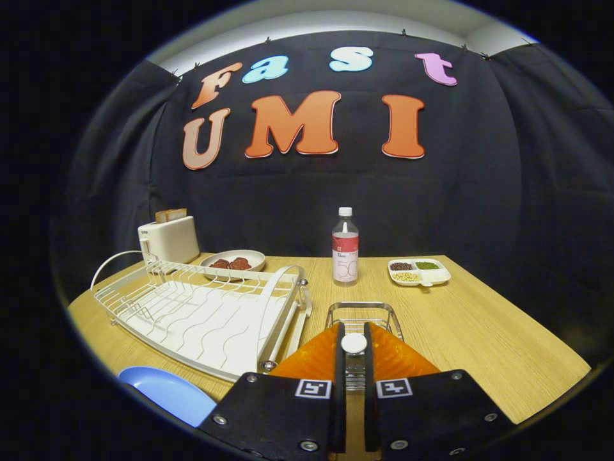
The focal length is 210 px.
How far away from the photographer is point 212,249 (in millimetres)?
838

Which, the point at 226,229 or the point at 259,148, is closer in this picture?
the point at 259,148

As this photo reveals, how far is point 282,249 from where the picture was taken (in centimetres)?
76.4

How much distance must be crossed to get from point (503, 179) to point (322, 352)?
91.5 cm

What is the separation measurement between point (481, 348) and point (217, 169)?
0.974 metres

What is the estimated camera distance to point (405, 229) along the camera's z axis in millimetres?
664

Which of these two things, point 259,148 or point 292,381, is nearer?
point 292,381

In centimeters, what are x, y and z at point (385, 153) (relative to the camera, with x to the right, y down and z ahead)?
(25.0, -29.8, 62.1)

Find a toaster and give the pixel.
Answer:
(169, 239)

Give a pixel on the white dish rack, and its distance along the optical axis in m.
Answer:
[206, 314], 0.328 m

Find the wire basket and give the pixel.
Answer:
(364, 312)

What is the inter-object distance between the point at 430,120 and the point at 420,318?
0.732m

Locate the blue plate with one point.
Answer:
[171, 394]

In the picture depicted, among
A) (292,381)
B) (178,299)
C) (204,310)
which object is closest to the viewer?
(292,381)

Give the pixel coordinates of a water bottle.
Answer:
(345,247)

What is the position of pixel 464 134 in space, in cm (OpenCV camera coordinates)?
(55.0, -43.0, 53.5)

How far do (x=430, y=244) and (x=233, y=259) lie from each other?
26.68 inches

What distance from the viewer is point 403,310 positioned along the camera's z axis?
32.1 centimetres

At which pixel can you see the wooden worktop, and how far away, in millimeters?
(481, 333), 211 millimeters

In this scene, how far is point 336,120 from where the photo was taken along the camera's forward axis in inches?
24.67

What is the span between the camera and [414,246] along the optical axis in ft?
2.197

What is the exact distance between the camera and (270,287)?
0.672ft

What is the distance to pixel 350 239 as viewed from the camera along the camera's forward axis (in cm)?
42.0
